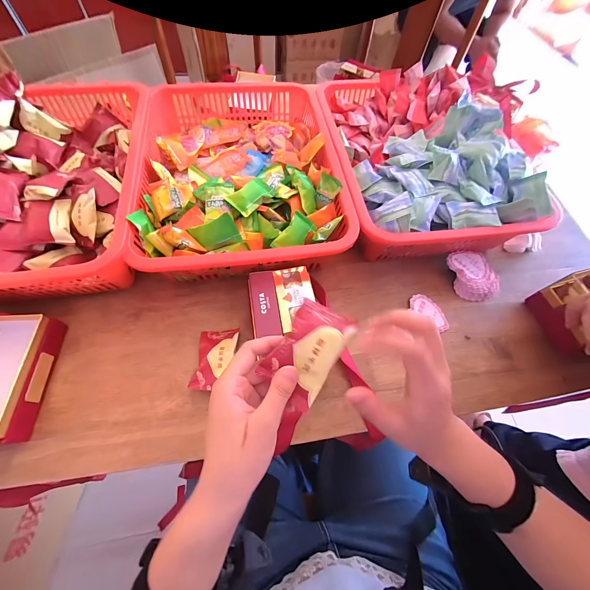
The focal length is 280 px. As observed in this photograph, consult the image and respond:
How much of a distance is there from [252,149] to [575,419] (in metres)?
1.145

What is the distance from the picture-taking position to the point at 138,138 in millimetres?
416

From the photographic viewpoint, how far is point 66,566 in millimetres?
823

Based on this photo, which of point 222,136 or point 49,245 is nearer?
point 49,245

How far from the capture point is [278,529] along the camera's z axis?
419mm

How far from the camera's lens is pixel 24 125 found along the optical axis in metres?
0.430

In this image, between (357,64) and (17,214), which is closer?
(17,214)

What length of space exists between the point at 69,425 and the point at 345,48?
8.330 ft

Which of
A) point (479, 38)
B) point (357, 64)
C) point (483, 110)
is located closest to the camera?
point (483, 110)

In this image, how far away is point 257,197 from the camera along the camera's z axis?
0.364 meters

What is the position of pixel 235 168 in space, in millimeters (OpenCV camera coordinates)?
(-103, -218, 478)

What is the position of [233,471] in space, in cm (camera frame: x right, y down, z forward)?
(-4.2, 12.1, 19.0)

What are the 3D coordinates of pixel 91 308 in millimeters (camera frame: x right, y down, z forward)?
(-287, 19, 393)

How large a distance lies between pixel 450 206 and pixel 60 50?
64.08 inches

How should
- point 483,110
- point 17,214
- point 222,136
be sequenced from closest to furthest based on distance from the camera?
1. point 17,214
2. point 483,110
3. point 222,136

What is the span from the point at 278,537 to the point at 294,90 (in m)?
0.751

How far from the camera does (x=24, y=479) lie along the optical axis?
0.987 feet

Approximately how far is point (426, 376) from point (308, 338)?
86 mm

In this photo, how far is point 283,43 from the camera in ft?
5.925

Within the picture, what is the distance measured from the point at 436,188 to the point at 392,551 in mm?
522

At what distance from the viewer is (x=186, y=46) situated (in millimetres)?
1663

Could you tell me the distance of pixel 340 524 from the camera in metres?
0.421

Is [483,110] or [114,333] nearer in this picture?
[114,333]
